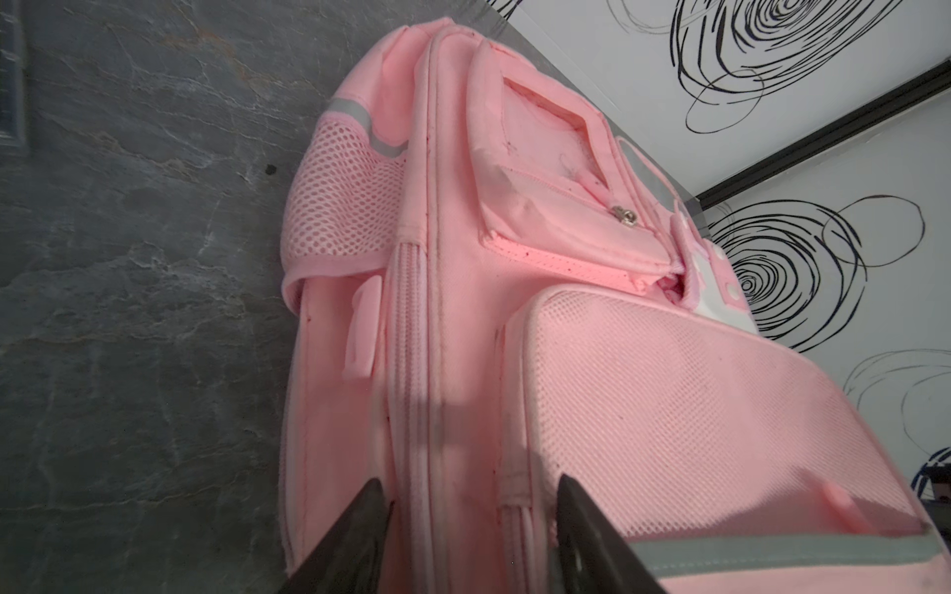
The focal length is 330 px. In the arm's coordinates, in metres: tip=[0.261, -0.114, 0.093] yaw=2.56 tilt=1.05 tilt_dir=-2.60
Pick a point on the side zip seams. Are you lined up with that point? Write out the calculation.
Side zip seams: pixel (412, 462)
Where the gripper would land if it went straight down: (461, 493)
Gap right in the image ≈ -0.014 m
Gap up in the image ≈ 0.007 m
Image right, in the arm's axes = (cos(yaw), sin(yaw)) = (cos(2.56), sin(2.56)) = (-0.836, 0.549)
Image up, in the arm's axes = (-sin(yaw), cos(yaw)) = (-0.549, -0.836)
Move = gap right × image right + gap up × image up = -0.014 × (-0.836, 0.549) + 0.007 × (-0.549, -0.836) = (0.008, -0.014) m
Target = tip + move = (0.261, -0.114) + (0.008, -0.014) = (0.269, -0.128) m
Distance to move = √(0.008² + (-0.014)²) = 0.016 m
Lined up (within 0.02 m)? 0.016 < 0.02, so yes
